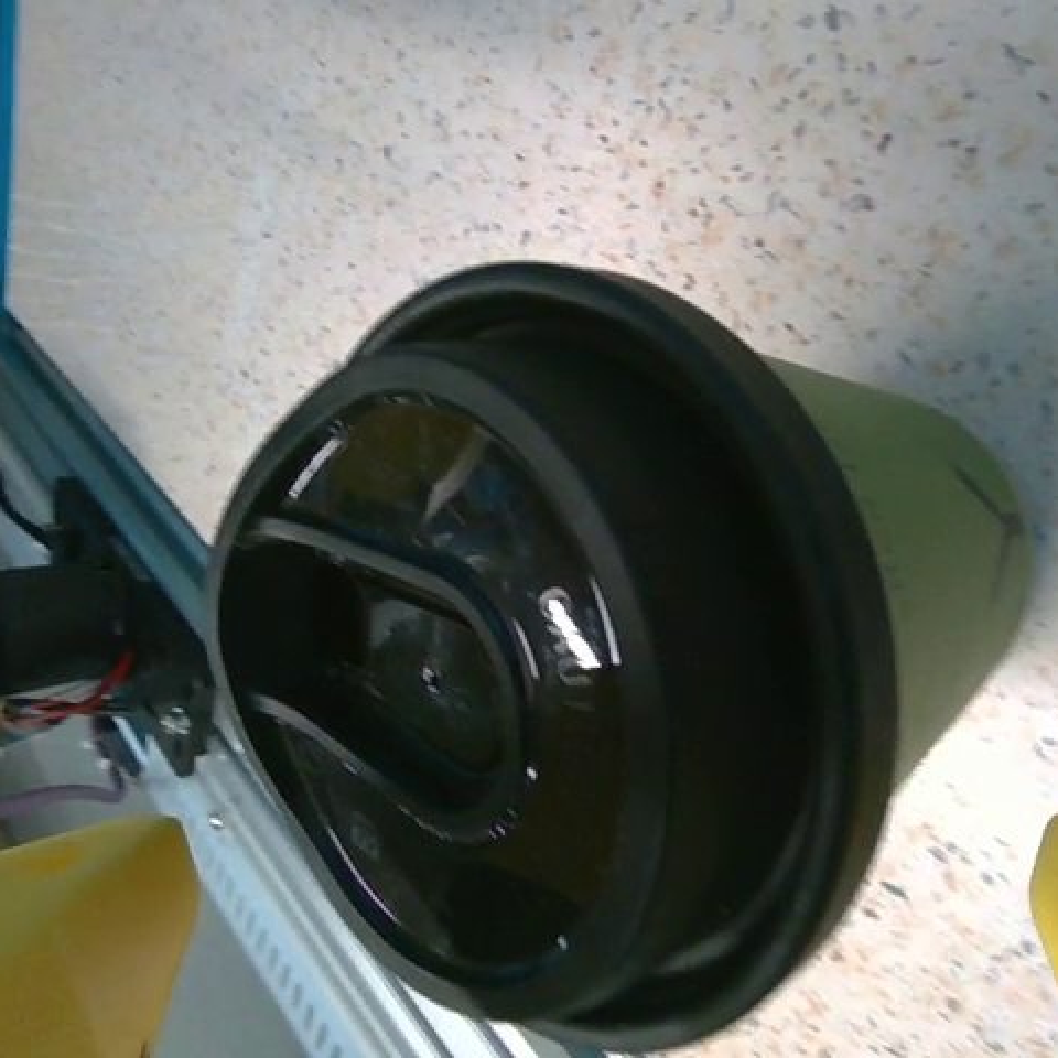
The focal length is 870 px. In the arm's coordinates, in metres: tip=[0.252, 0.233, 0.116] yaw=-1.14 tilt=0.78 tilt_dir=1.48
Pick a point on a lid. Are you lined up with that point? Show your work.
Lid: pixel (466, 664)
Going straight down, the gripper lands at: (611, 858)
Offset right in the picture ≈ -0.010 m
Offset up in the picture ≈ 0.022 m
Picture right, in the arm's axes = (cos(yaw), sin(yaw)) = (cos(-1.14), sin(-1.14)) = (0.418, -0.909)
Picture up, in the arm's axes = (-sin(yaw), cos(yaw)) = (0.909, 0.418)
Move = offset right × picture right + offset up × picture up = -0.010 × (0.418, -0.909) + 0.022 × (0.909, 0.418) = (0.016, 0.018) m
New position = tip + move = (0.252, 0.233) + (0.016, 0.018) = (0.268, 0.251) m
Distance to move = √(0.016² + 0.018²) = 0.024 m
Lined up (within 0.02 m)? 0.024 ≥ 0.02, so no
